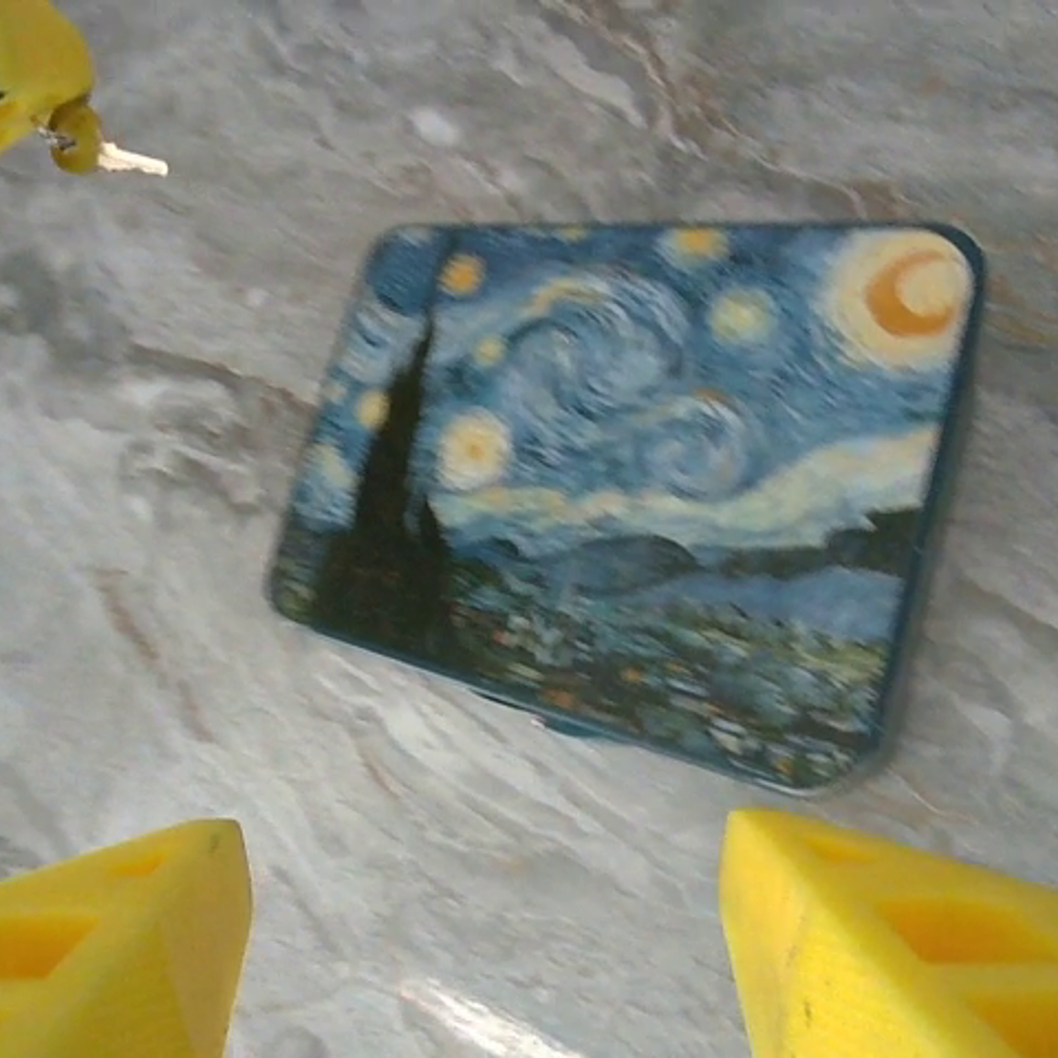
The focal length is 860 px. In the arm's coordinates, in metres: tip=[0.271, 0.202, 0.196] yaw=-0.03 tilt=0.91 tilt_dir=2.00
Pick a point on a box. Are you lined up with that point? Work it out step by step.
Box: pixel (649, 488)
Spot straight below the gripper: (799, 833)
Gap right in the image ≈ -0.010 m
Gap up in the image ≈ 0.080 m
Image right, in the arm's axes = (cos(yaw), sin(yaw)) = (cos(-0.03), sin(-0.03)) = (1.000, -0.030)
Image up, in the arm's axes = (-sin(yaw), cos(yaw)) = (0.030, 1.000)
Move = gap right × image right + gap up × image up = -0.010 × (1.000, -0.030) + 0.080 × (0.030, 1.000) = (-0.008, 0.080) m
Target = tip + move = (0.271, 0.202) + (-0.008, 0.080) = (0.263, 0.282) m
Distance to move = √((-0.008)² + 0.080²) = 0.080 m
Lined up (within 0.02 m)? 0.080 ≥ 0.02, so no
